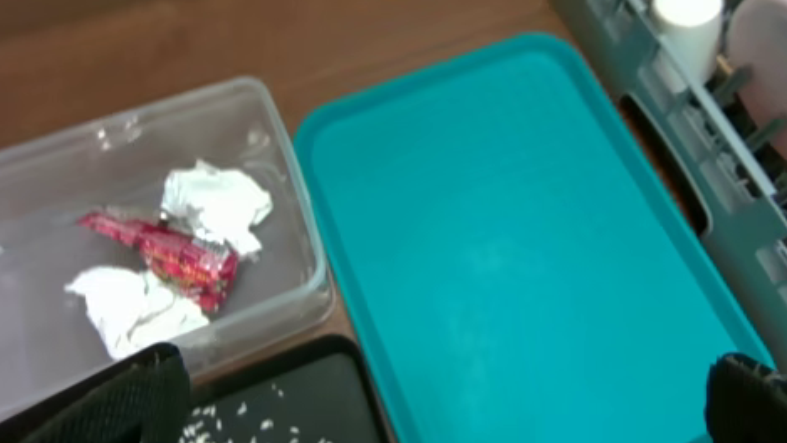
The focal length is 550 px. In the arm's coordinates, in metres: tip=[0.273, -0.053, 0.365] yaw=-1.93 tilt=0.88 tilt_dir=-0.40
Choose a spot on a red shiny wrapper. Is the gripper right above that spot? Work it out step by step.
Red shiny wrapper: at (197, 264)
Spot straight below the gripper: (427, 416)
Gap right in the image ≈ -0.185 m
Gap up in the image ≈ 0.110 m
Image right, in the arm's axes = (cos(yaw), sin(yaw)) = (cos(-1.93), sin(-1.93)) = (-0.352, -0.936)
Image up, in the arm's axes = (-sin(yaw), cos(yaw)) = (0.936, -0.352)
Move = gap right × image right + gap up × image up = -0.185 × (-0.352, -0.936) + 0.110 × (0.936, -0.352) = (0.168, 0.134) m
Target = tip + move = (0.273, -0.053) + (0.168, 0.134) = (0.441, 0.081) m
Distance to move = √(0.168² + 0.134²) = 0.215 m
Lined up (within 0.02 m)? 0.215 ≥ 0.02, so no
